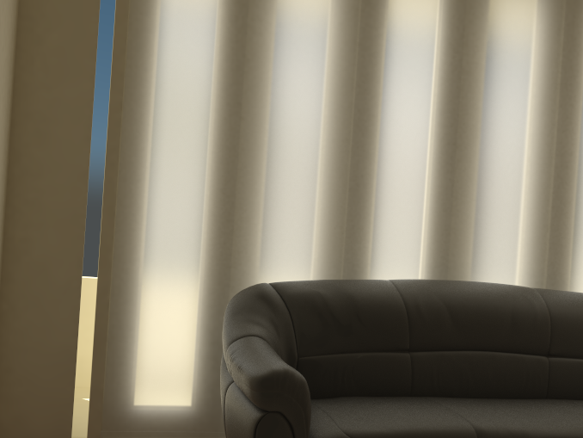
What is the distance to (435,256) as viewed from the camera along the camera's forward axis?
3825mm

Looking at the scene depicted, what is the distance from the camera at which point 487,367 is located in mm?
3404

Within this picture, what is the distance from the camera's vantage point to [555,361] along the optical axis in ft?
11.5

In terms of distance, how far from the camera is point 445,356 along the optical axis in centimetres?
336

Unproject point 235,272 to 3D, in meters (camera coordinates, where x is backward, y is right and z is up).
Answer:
(-3.56, -0.26, -0.25)

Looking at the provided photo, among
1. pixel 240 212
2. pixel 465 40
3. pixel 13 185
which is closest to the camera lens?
pixel 13 185

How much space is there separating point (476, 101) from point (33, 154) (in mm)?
2158

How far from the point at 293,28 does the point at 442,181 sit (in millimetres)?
1046

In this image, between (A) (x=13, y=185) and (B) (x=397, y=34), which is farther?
(B) (x=397, y=34)

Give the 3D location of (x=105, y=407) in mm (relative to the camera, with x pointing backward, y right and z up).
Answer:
(-3410, -844, -854)

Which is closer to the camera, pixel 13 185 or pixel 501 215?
pixel 13 185

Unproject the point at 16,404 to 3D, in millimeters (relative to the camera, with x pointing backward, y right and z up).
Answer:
(-3325, -1222, -823)

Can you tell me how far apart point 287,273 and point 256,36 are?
3.68 feet

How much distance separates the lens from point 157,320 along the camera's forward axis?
3468 millimetres

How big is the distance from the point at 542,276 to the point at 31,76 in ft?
8.81

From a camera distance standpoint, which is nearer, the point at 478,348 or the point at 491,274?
the point at 478,348

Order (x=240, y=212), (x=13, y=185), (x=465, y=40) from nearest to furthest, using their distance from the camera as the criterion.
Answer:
(x=13, y=185)
(x=240, y=212)
(x=465, y=40)

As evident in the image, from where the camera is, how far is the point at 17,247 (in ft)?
10.9

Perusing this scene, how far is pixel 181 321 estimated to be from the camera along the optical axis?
3.50 m

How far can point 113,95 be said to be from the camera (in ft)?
11.2

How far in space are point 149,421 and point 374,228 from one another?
4.60ft

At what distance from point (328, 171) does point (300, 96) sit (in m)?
0.38

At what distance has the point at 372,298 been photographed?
3355 mm
